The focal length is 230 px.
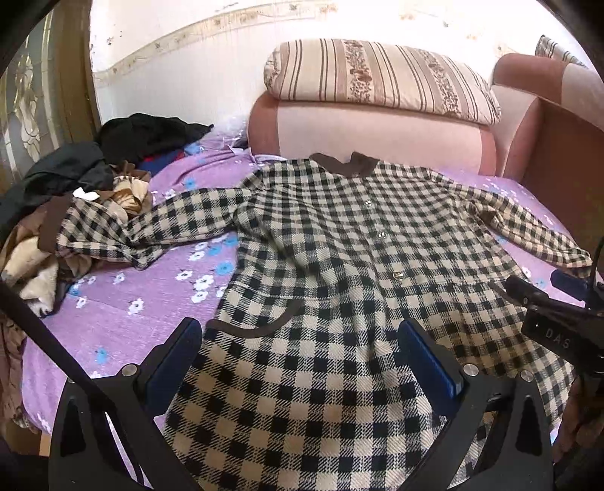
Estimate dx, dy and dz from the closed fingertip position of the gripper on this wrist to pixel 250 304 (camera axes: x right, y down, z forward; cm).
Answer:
(-3.9, 0.6, 4.4)

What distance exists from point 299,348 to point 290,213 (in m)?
0.172

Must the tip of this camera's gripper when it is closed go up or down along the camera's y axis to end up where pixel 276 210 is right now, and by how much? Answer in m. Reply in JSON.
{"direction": "up", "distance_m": 0.086}

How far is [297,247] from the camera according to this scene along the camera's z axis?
9.12 inches

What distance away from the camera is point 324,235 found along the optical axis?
0.795 feet

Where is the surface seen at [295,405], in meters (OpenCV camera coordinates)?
(-0.003, 0.088, 0.112)

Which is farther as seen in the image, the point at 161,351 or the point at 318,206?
the point at 318,206

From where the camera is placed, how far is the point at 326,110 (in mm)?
520

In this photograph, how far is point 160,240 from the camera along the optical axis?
0.786 ft

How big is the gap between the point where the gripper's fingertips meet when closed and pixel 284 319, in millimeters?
39

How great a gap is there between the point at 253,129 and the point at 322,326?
590 mm

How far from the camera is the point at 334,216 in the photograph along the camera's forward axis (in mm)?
289

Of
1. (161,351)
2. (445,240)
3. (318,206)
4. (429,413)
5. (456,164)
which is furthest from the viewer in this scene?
(456,164)

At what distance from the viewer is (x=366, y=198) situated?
33.2cm

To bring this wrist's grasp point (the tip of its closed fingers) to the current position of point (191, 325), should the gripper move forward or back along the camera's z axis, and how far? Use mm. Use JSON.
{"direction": "back", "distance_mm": 34}

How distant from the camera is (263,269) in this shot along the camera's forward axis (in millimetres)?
209

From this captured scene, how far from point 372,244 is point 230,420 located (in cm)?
21.1

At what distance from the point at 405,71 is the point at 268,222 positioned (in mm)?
600

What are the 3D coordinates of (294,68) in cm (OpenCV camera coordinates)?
(-1.6, -48.3, 47.0)

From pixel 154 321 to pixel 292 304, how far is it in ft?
0.381

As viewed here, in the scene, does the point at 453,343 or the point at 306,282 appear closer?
the point at 453,343

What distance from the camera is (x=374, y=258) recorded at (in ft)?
0.732

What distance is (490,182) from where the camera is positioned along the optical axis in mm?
492

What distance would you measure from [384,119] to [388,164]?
0.168 m

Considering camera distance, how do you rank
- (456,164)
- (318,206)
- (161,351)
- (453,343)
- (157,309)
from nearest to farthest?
(161,351)
(453,343)
(157,309)
(318,206)
(456,164)

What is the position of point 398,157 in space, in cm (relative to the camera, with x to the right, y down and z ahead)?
(25.5, -24.7, 53.1)

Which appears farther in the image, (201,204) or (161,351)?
(201,204)
